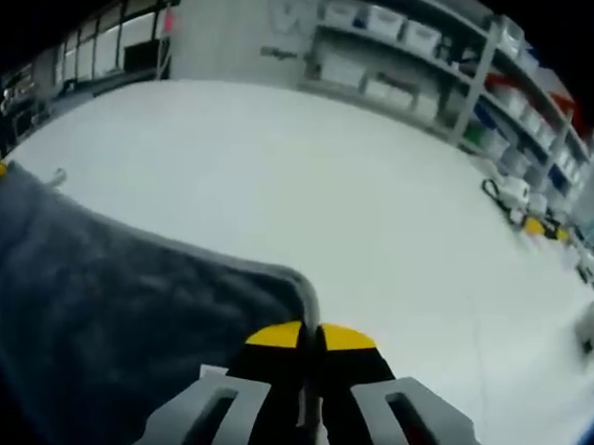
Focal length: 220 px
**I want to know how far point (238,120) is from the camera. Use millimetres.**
367mm

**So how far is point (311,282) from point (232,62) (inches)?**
104.7in

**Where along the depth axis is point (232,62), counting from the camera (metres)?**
1.925m

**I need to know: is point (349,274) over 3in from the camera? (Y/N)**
Y

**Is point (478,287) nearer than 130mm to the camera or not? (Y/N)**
N

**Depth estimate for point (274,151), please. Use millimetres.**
289mm

